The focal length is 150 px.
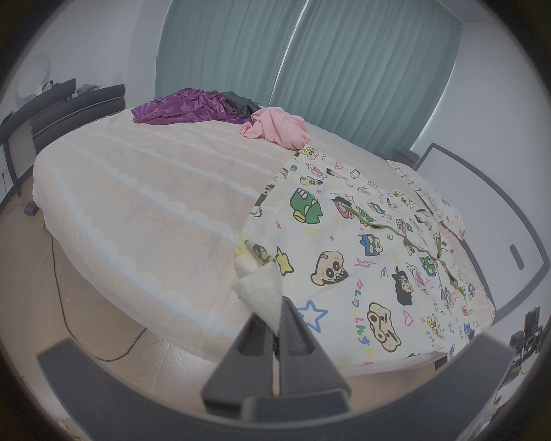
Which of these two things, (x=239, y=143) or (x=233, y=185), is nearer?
(x=233, y=185)

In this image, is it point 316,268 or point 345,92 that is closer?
point 316,268

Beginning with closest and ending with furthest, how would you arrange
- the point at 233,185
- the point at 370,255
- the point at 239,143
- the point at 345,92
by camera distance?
the point at 370,255 < the point at 233,185 < the point at 239,143 < the point at 345,92

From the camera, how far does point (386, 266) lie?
15.4cm

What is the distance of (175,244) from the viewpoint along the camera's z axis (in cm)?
11.8

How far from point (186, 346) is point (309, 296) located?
10.4 centimetres

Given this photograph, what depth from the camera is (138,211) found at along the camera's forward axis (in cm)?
12.4

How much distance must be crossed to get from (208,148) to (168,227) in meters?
0.20

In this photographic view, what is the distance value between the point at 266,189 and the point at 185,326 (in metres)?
0.18

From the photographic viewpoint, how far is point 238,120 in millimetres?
450

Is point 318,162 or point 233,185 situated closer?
point 233,185

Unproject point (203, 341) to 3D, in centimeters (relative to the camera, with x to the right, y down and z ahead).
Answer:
(-5.4, 9.1, 8.6)

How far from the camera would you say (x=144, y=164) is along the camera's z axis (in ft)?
0.57

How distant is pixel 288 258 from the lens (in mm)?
124

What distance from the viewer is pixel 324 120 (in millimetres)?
1325

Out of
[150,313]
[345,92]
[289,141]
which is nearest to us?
[150,313]

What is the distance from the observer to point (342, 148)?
69.3 centimetres

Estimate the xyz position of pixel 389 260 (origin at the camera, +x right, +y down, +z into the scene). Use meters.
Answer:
(0.150, 0.053, 0.162)

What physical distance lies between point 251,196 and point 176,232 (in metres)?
0.10

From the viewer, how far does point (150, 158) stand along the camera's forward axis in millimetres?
192

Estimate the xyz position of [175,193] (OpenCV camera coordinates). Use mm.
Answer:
(-118, -32, 156)

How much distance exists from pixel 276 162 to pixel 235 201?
165mm

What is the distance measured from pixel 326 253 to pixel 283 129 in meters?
0.36
